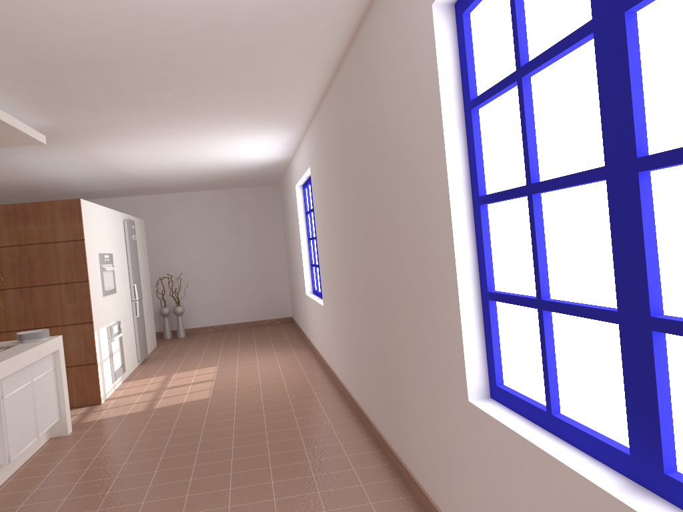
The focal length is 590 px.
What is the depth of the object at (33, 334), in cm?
464.0
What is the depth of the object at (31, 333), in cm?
464.0
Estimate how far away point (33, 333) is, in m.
4.630
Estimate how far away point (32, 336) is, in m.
4.631
